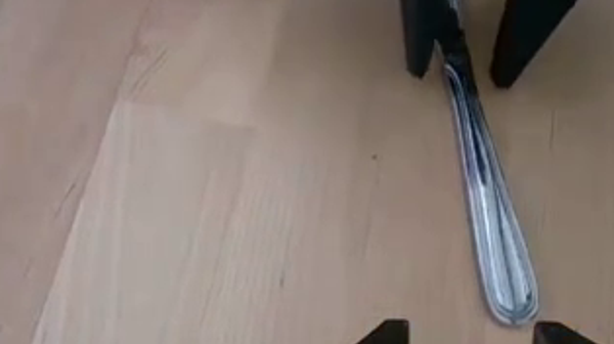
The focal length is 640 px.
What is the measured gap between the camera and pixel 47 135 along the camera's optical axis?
0.223m

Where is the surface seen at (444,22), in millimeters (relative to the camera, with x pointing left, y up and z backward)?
(-56, 59, -255)

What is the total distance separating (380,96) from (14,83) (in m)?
0.125

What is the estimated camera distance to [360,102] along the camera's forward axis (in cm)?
23.9

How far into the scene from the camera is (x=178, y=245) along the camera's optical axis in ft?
0.696

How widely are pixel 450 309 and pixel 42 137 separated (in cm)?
14.8

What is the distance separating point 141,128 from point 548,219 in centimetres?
14.9

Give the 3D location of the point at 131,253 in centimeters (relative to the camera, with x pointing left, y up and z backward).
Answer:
(5.5, -2.7, -21.0)

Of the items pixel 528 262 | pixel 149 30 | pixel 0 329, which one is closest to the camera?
pixel 0 329

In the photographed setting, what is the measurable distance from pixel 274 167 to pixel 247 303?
49 mm

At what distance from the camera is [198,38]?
243 millimetres

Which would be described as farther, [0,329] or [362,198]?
[362,198]

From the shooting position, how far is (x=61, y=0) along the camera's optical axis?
24.3 centimetres

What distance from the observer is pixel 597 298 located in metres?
0.218

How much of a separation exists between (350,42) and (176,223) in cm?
9.6

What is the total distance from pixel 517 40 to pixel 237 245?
0.126m

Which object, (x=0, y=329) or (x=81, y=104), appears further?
(x=81, y=104)

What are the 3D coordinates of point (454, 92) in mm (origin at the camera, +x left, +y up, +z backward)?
(-57, 30, -244)

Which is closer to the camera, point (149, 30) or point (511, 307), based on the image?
point (511, 307)

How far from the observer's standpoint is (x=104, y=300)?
8.00 inches

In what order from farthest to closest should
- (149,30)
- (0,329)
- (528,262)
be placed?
(149,30) > (528,262) > (0,329)

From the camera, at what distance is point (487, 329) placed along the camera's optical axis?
0.210 metres

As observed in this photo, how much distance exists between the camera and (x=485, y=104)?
0.244 m
